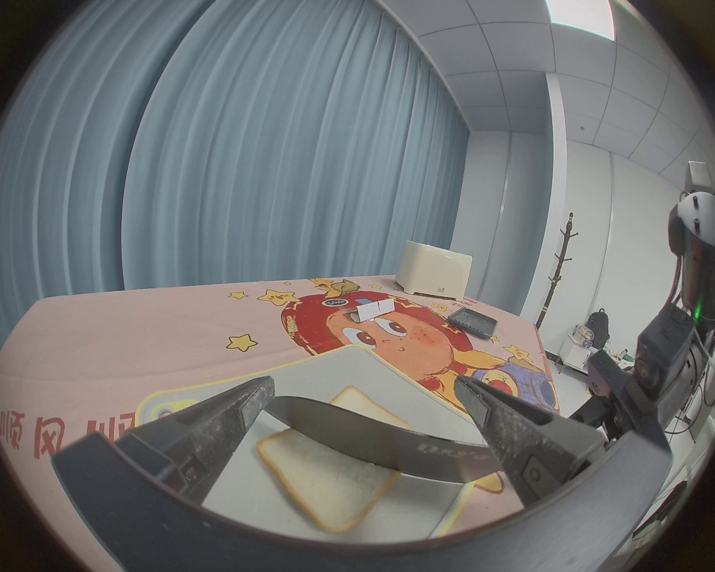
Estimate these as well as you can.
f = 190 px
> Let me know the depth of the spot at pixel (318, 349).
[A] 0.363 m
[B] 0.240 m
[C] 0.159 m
[B] 0.240 m
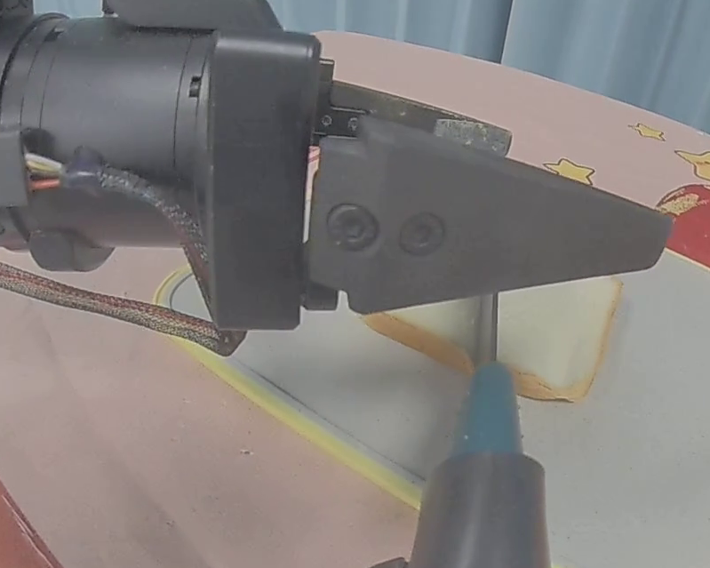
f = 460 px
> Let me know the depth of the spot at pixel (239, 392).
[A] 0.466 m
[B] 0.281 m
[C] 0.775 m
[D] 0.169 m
[D] 0.169 m
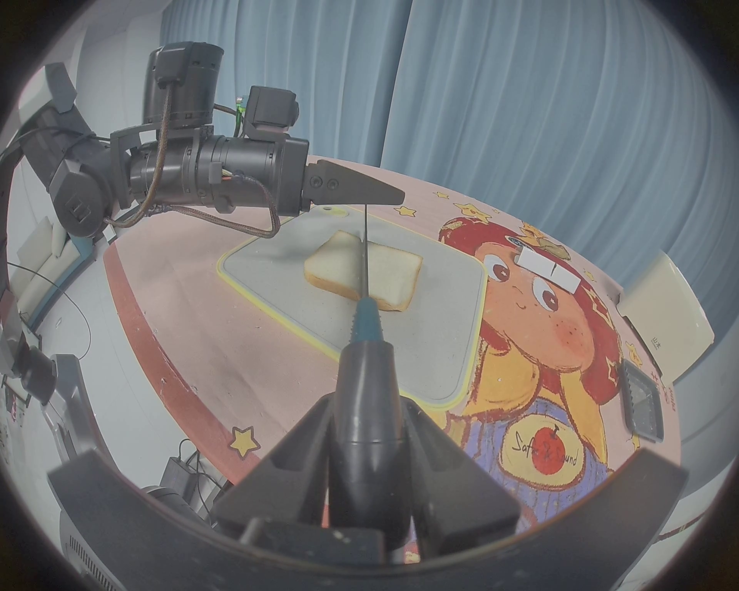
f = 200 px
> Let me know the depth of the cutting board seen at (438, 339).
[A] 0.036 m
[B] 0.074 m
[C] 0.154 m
[C] 0.154 m
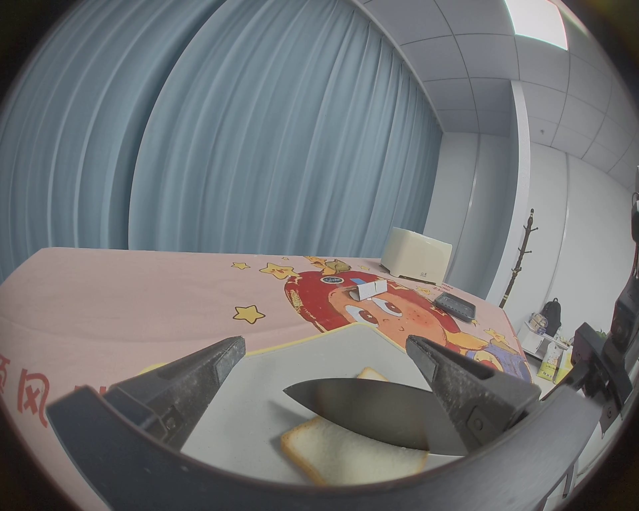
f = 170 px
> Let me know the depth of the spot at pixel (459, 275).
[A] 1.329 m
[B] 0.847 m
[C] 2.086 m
[C] 2.086 m
